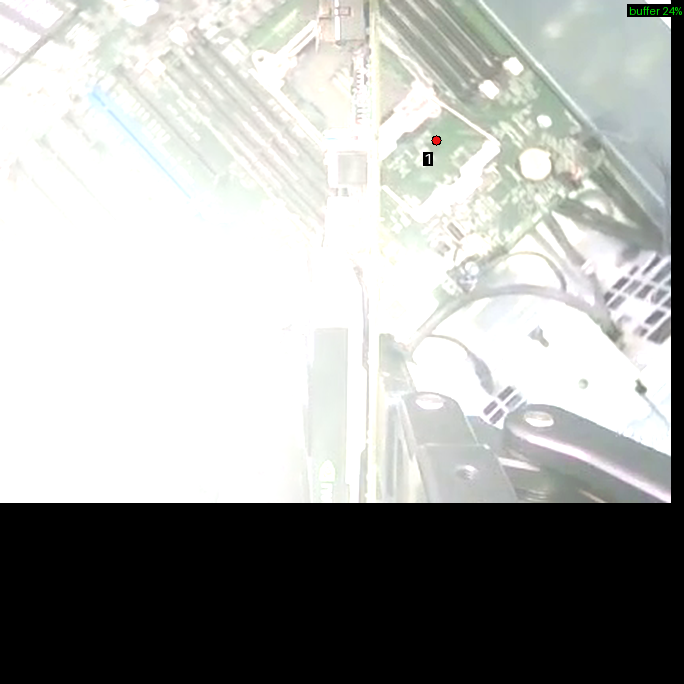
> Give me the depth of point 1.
Roughly 381 millimetres.
